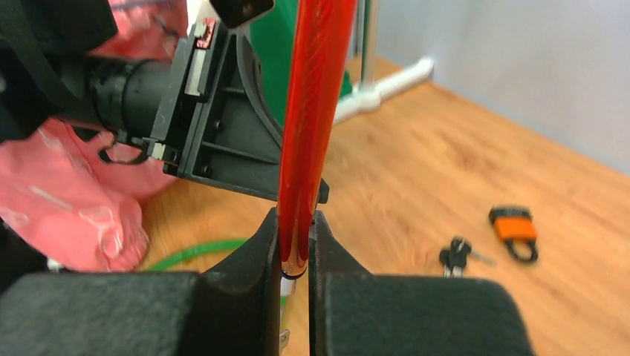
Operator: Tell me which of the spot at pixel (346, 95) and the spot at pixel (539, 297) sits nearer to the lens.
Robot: The spot at pixel (539, 297) is closer.
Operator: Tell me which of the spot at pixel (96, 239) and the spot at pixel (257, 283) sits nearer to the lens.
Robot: The spot at pixel (257, 283) is closer.
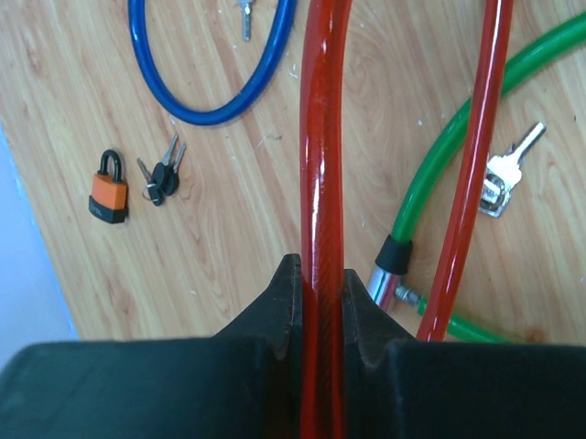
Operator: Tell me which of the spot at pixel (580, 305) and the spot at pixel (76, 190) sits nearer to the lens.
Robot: The spot at pixel (580, 305) is closer.
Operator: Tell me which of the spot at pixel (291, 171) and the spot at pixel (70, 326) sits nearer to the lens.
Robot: The spot at pixel (291, 171) is closer.
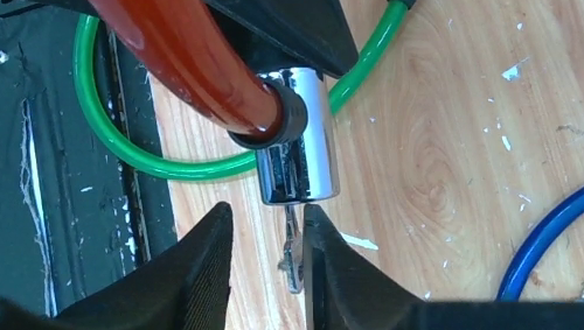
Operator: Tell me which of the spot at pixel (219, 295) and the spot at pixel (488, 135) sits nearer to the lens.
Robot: The spot at pixel (219, 295) is closer.
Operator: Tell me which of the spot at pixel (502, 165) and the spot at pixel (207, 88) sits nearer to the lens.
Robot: The spot at pixel (207, 88) is closer.
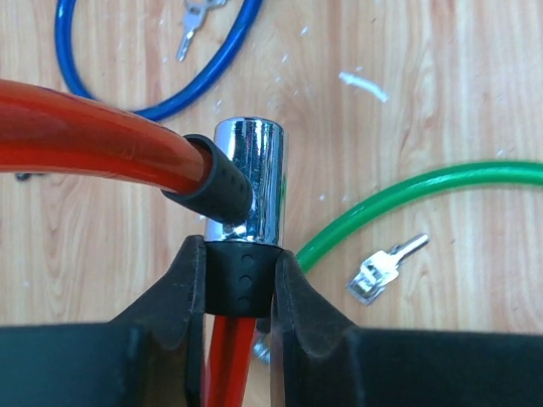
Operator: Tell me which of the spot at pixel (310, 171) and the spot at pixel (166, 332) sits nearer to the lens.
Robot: The spot at pixel (166, 332) is closer.
